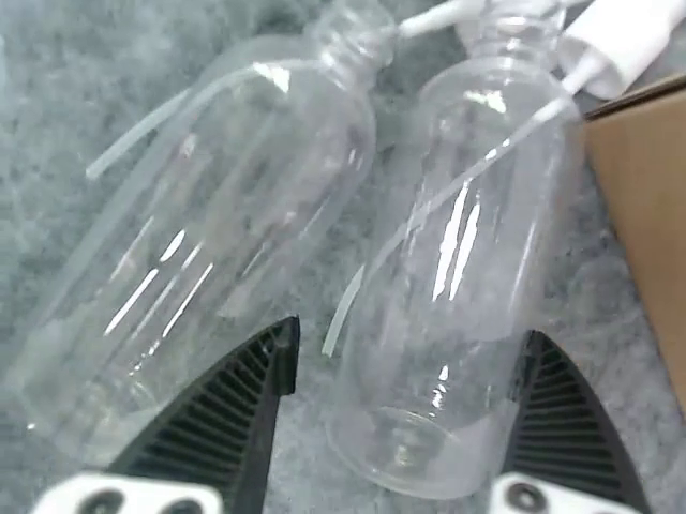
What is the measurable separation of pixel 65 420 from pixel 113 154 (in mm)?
76

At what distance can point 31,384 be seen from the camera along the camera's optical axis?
0.135 m

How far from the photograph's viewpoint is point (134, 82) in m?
0.133

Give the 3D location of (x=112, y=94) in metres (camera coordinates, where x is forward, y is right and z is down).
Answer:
(0.133, -0.066, -0.045)

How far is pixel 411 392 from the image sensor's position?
0.457ft

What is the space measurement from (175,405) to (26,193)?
7.9cm

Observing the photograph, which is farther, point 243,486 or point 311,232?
point 311,232

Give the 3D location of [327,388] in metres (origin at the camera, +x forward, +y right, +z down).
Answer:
(0.146, -0.008, 0.039)

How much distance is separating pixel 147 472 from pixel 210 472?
1.0 centimetres

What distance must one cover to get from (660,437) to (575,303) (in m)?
0.053

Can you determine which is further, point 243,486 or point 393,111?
point 393,111

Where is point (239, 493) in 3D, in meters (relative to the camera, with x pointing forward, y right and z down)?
(0.082, -0.019, 0.040)

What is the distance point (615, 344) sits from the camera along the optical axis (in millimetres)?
153

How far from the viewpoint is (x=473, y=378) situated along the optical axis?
0.139 metres

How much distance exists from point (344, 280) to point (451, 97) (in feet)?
0.201

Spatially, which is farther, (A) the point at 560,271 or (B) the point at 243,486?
(A) the point at 560,271

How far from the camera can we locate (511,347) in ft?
0.457

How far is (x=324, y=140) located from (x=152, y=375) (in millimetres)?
83

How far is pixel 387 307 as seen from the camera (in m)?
0.139

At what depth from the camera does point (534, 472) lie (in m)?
0.082

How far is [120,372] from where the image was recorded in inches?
5.40
